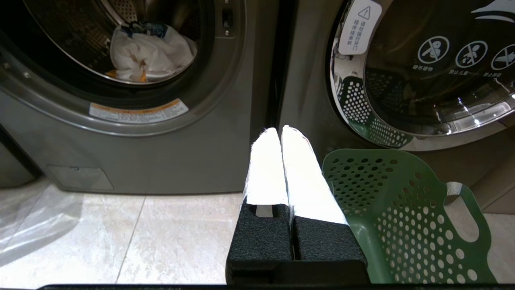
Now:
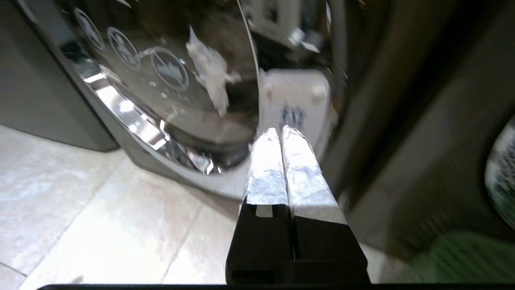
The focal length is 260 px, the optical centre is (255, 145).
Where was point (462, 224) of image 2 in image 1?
[341, 147]
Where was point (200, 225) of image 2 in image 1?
[143, 224]
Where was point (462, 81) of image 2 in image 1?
[298, 37]
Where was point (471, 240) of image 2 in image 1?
[346, 153]
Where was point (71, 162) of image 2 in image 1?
out of view
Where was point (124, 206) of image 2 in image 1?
[57, 231]
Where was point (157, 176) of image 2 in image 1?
[88, 195]
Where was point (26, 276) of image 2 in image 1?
out of view
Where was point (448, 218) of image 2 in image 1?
[331, 146]
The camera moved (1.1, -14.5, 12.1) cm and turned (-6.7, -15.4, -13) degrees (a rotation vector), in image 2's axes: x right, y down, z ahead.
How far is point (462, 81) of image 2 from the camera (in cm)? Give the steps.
In image 1: (298, 37)
Lens distortion: small
Corrected for the turn = (298, 37) rotated by (6.7, 15.4, 13) degrees = (412, 9)
Parallax in y = 9 - 81 = -72 px
Pixels from centre = 9 - 145 = -136 px
Depth = (focal length · move down - pixels from centre · move ahead) / parallax = (260 · (-14.5) - (-136) · 12.1) / (-72) = (-3770 - (-1645.6)) / (-72) = -2124.4 / (-72) = 29.5 cm
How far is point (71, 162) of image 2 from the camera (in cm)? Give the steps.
In image 1: out of view, so can't triangulate
Depth ≈ 89.0 cm
